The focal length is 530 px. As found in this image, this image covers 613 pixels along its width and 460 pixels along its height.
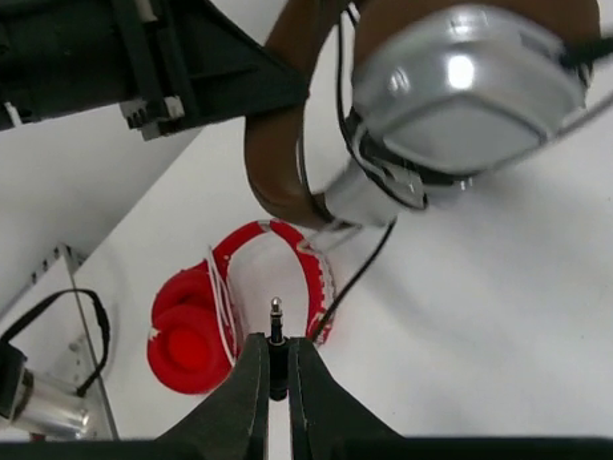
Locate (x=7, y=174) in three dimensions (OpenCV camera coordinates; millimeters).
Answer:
(-455, -84, 785)

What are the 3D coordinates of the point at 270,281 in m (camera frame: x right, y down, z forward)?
(-0.038, 0.054, 0.548)

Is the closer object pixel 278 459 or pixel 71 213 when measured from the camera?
pixel 278 459

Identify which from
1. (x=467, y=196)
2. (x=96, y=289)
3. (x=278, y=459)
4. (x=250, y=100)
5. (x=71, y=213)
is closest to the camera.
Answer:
(x=250, y=100)

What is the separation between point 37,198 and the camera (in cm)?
82.5

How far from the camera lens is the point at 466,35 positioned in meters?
0.160

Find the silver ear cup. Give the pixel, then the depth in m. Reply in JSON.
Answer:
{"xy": [467, 87], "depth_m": 0.162}

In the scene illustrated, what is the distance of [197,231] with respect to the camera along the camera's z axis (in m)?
0.665

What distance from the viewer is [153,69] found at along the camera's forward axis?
242mm

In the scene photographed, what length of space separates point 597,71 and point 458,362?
27.7cm

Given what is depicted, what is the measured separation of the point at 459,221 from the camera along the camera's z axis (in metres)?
0.460

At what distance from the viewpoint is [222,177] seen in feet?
2.277

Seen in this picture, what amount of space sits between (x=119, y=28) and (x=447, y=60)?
5.93 inches

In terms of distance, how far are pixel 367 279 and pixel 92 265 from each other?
48.0 cm

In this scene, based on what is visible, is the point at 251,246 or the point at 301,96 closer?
the point at 301,96

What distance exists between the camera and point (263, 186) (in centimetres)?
28.1

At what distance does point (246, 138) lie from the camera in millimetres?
299

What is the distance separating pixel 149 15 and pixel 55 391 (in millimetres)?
493
